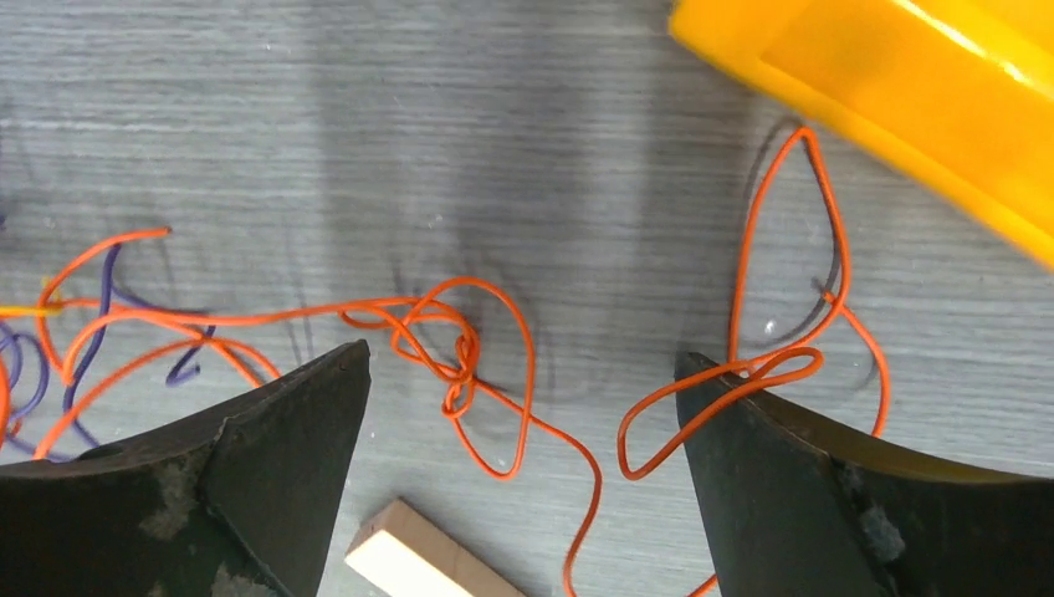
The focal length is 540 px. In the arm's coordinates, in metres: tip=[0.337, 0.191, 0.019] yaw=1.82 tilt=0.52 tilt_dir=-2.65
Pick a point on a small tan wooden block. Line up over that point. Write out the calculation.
Small tan wooden block: at (404, 554)
Where the gripper would land: (522, 350)
Error right in the image: about -0.038 m
Error up in the image: about -0.073 m
Image right, in the arm's axes = (cos(yaw), sin(yaw)) = (cos(1.82), sin(1.82)) = (-0.247, 0.969)
Image up, in the arm's axes = (-sin(yaw), cos(yaw)) = (-0.969, -0.247)
Move = error right * image right + error up * image up = -0.038 * (-0.247, 0.969) + (-0.073) * (-0.969, -0.247) = (0.080, -0.019) m
Goal = tip + move = (0.337, 0.191) + (0.080, -0.019) = (0.417, 0.172) m
Distance to move = sqrt(0.080^2 + (-0.019)^2) = 0.082 m
Lined up to begin with (within 0.02 m)? 0.082 >= 0.02, so no
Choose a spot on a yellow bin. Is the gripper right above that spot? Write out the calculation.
Yellow bin: at (920, 74)
Where the gripper would land: (522, 350)
Error right in the image: about 0.068 m
Error up in the image: about 0.072 m
Image right, in the arm's axes = (cos(yaw), sin(yaw)) = (cos(1.82), sin(1.82)) = (-0.247, 0.969)
Image up, in the arm's axes = (-sin(yaw), cos(yaw)) = (-0.969, -0.247)
Move = error right * image right + error up * image up = 0.068 * (-0.247, 0.969) + 0.072 * (-0.969, -0.247) = (-0.087, 0.048) m
Goal = tip + move = (0.337, 0.191) + (-0.087, 0.048) = (0.250, 0.239) m
Distance to move = sqrt((-0.087)^2 + 0.048^2) = 0.099 m
Lined up (within 0.02 m)? 0.099 >= 0.02, so no
